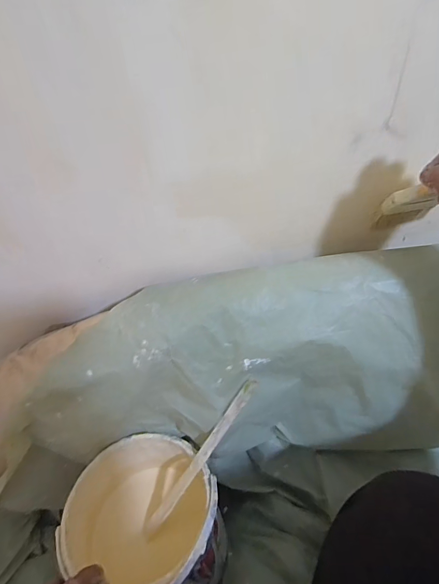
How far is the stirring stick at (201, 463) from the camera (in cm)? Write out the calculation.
Edges: (254, 382), (147, 534)
True size ~ 22.6 cm
Size in pixels = sqrt((254 - 147)**2 + (534 - 382)**2) = 186 px
Focal length ~ 380 px
Depth = focal length * true size / size in pixels = 380 * 22.6 / 186 = 46.2 cm
